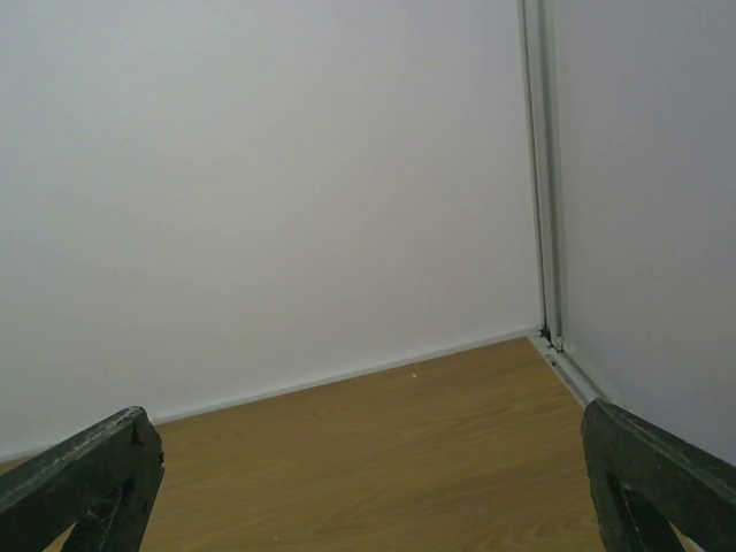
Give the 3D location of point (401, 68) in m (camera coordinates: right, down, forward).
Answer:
(0.038, -0.245, 0.524)

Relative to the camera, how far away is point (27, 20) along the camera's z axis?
46.7 centimetres

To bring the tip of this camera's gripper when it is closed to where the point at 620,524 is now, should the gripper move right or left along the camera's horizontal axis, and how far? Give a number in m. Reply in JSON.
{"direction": "right", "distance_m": 0.044}

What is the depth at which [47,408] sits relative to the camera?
66.3cm

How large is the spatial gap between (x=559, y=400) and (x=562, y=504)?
0.141 meters

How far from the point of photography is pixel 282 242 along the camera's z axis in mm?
596

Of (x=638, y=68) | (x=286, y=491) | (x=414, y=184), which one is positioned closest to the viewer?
(x=638, y=68)

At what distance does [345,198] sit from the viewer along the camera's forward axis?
0.581m

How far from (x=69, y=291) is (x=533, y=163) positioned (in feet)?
2.078

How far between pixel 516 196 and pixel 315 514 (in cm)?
45.9

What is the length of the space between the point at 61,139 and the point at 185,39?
18.8cm

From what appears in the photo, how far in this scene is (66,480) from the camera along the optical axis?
72 mm

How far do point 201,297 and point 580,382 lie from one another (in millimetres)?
509

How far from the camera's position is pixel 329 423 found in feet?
1.914

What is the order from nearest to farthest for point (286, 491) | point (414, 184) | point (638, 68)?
point (638, 68)
point (286, 491)
point (414, 184)

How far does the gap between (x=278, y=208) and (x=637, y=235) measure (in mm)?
406

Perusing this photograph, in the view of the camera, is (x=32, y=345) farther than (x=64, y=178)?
Yes

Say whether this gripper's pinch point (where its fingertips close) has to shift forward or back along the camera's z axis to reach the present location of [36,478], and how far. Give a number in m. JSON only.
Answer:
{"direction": "back", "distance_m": 0.025}

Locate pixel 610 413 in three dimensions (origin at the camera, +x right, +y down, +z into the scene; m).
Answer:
(0.043, 0.024, 0.080)

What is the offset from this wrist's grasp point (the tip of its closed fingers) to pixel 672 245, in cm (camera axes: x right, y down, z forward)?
(26.4, -6.1, 29.4)

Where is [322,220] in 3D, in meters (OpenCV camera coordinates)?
(-0.062, -0.075, 0.589)

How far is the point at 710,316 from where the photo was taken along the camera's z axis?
36.3 cm

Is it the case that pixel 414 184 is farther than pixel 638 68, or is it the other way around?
pixel 414 184

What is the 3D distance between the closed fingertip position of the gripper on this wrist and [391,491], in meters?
0.420

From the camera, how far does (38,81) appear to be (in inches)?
19.28

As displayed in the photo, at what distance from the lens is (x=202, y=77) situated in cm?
50.5

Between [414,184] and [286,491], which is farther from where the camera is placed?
[414,184]
